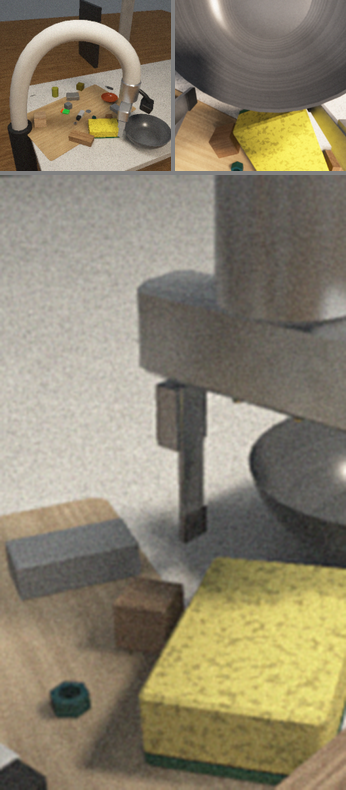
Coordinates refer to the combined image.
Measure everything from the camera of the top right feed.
1. Give me the range from the camera to the nut at (x=238, y=166). I need it in m. Return JSON.
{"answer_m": 0.193}
2. How far is the block at (x=224, y=141) away from pixel (x=247, y=125)? I need it in m. Return JSON.
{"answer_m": 0.040}
3. Does the block at (x=224, y=141) appear deeper in the image than the bowl at (x=264, y=32)? Return JSON.
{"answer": true}
